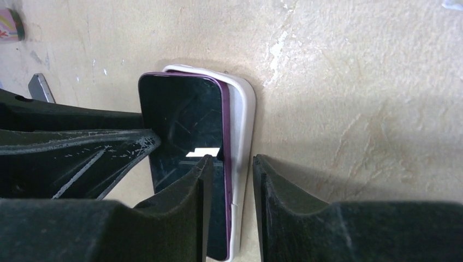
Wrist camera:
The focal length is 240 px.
gripper axis vs the phone @ (184, 98): inside 20 mm? Yes or no?
=> No.
How far in front of the end effector tip, along its axis, is the phone @ (184, 98)?
=> To be level with the phone @ (184, 98), the gripper must still advance 32 mm.
